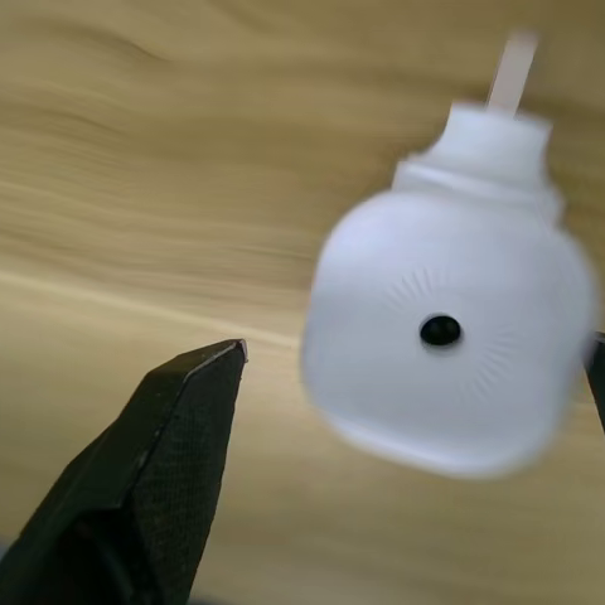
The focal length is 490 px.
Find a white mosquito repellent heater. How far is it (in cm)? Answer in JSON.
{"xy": [451, 327], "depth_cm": 8.9}
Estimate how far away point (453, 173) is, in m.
0.100
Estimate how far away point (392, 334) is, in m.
0.088
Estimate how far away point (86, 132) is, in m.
0.136
